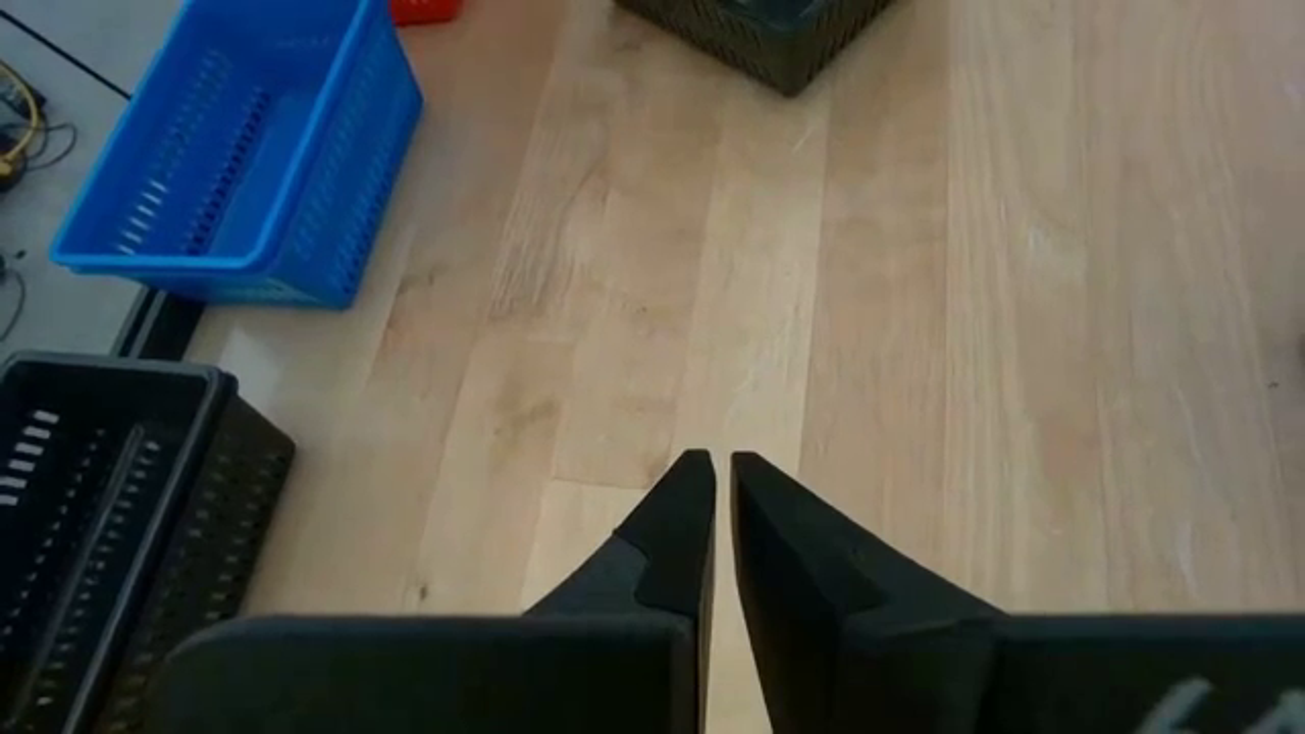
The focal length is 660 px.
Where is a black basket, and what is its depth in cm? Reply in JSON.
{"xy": [147, 461], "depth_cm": 29.0}
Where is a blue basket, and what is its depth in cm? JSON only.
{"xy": [229, 211], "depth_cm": 34.3}
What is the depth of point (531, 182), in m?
0.312
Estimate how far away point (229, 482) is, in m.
0.247
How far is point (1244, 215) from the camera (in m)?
0.226
